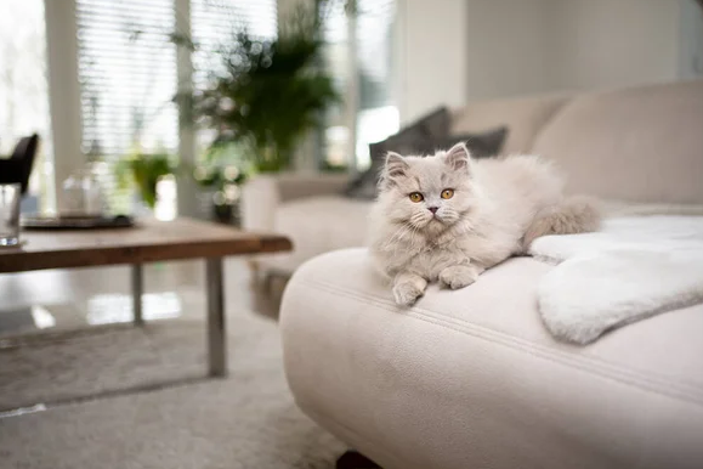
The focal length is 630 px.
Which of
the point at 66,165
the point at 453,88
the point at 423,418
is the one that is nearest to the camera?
the point at 423,418

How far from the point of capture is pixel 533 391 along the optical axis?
0.73 metres

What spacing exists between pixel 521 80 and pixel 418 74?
0.63 metres

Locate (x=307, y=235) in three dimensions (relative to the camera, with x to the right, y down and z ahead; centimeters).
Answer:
(-18, 0, 262)

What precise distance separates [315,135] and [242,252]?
4.02 m

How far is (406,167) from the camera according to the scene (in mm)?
1005

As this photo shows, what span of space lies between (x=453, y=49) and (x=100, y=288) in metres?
2.36

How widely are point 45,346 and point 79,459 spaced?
38.9 inches

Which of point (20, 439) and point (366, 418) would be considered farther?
point (20, 439)

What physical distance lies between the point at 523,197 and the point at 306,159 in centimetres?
466

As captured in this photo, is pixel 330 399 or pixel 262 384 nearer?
pixel 330 399

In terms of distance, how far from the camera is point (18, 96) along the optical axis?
475 cm

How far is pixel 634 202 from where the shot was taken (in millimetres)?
2034

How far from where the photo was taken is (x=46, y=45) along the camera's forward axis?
479 cm

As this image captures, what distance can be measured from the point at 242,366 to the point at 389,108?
318 centimetres

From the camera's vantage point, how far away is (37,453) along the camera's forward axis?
1.31 meters

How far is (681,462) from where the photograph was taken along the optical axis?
592mm

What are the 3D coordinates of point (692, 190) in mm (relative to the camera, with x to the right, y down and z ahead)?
(1038, -135, 1924)

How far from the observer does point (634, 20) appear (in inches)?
125

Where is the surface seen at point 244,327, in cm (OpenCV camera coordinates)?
(-40, 35, 237)

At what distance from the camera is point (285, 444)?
1.34 metres

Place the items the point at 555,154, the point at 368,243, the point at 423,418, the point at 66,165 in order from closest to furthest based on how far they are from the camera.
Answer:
the point at 423,418 → the point at 368,243 → the point at 555,154 → the point at 66,165

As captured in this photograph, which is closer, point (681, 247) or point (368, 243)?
point (681, 247)
